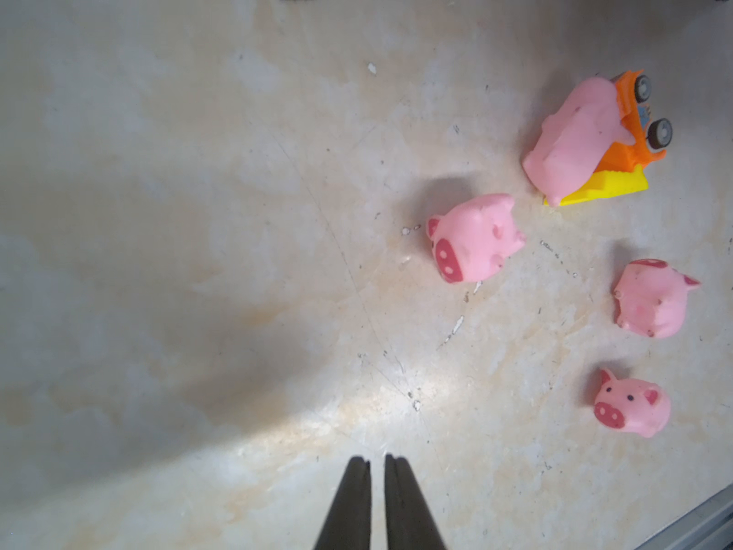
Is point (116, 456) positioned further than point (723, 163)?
No

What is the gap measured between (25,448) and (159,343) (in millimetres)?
48

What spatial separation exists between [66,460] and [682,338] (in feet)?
1.151

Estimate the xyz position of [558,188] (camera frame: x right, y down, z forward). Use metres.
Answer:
(0.089, -0.037, 0.144)

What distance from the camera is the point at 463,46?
0.143m

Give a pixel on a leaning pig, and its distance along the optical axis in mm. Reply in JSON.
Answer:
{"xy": [573, 140], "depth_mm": 133}

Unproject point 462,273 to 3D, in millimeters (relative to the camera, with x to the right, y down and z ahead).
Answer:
(37, 0, 119)

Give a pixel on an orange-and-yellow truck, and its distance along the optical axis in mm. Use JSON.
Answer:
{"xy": [622, 155], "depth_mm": 147}

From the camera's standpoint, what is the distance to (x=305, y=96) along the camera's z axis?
12.0 centimetres

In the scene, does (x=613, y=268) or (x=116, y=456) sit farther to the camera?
(x=613, y=268)

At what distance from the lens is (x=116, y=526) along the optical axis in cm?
10.6

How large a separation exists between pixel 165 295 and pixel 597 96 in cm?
18.7

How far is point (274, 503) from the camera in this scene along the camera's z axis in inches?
4.94

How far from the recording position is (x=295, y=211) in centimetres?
12.1

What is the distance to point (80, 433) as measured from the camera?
0.331ft

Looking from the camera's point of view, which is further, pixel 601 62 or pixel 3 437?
pixel 601 62

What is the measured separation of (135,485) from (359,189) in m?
0.133

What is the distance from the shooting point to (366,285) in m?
0.134

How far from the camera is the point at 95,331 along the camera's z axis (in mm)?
101
